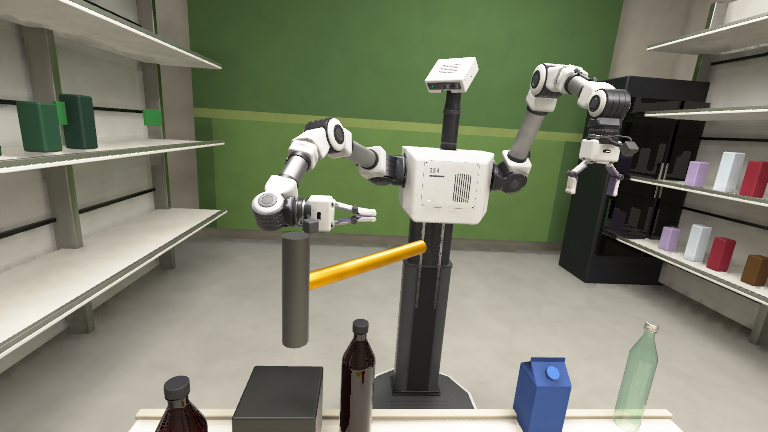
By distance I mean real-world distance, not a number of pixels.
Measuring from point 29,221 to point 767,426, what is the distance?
174.44 inches

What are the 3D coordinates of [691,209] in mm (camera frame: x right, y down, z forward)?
(3083, -65, 3592)

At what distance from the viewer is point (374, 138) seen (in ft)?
13.925

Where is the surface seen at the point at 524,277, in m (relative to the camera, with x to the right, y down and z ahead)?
(1.563, 0.684, 3.985)

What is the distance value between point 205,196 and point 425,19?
10.688 ft

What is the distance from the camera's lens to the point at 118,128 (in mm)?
2862

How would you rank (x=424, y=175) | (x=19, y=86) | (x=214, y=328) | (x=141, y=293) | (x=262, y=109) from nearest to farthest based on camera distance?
(x=424, y=175) → (x=19, y=86) → (x=214, y=328) → (x=141, y=293) → (x=262, y=109)

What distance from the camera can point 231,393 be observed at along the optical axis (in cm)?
202.1

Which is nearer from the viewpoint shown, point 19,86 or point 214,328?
point 19,86

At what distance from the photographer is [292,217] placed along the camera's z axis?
29.99 inches

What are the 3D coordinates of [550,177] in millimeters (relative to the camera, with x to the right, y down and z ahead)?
(2097, -485, 4511)

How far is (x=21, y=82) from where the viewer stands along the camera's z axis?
6.642 ft

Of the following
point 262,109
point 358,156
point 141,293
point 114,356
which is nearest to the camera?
point 358,156

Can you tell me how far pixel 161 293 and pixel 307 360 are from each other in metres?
1.632

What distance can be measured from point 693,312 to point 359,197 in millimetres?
3579

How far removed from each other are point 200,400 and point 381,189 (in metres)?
2.946

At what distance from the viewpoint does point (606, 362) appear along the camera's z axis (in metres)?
2.536

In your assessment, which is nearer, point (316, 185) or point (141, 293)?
point (141, 293)

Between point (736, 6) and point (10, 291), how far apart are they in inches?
226.04

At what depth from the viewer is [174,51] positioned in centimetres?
248.3

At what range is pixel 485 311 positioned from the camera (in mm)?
3156

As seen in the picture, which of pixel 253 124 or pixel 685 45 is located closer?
pixel 685 45

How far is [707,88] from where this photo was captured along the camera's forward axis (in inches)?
137.75
